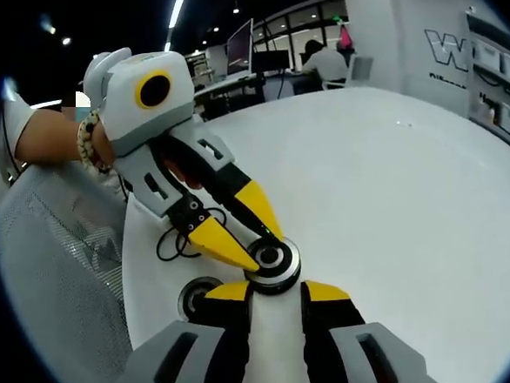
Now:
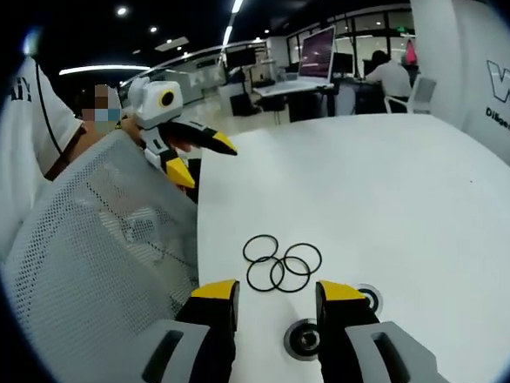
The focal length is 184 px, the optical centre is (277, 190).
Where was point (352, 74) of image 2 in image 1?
[289, 69]
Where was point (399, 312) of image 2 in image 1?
[332, 260]
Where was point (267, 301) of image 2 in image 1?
[173, 268]
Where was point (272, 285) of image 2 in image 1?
[179, 251]
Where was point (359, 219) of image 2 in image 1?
[270, 175]
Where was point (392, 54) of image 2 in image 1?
[329, 43]
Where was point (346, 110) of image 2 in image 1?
hidden
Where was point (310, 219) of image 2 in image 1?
hidden
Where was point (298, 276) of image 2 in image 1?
hidden
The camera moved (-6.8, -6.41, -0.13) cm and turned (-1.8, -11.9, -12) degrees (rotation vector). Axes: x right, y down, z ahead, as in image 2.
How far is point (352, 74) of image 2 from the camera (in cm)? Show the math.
Same point in image 1: (289, 69)
Lens distortion: too large to triangulate
Estimated depth ≈ 221.2 cm
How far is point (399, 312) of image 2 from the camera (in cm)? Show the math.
Same point in image 1: (332, 260)
Lens distortion: too large to triangulate
Estimated depth ≈ 12.7 cm
